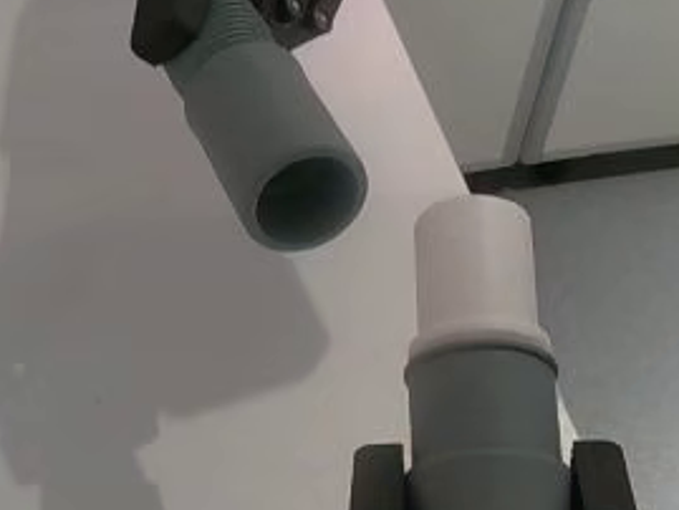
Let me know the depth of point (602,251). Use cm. From the viewpoint of this photo, point (602,251) is 168.2 cm away.
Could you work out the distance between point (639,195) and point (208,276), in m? From point (639,195) to point (208,276) it is 1.568 m.
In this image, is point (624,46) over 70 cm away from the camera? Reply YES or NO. YES
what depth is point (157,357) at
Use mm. The range from the camera to point (157,357) is 310 mm.
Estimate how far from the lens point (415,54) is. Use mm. Along the camera's viewing axis, point (415,54) is 1477 mm out.
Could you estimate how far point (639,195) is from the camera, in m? Relative to the camera, point (639,195) sits at a depth of 1.787 m.
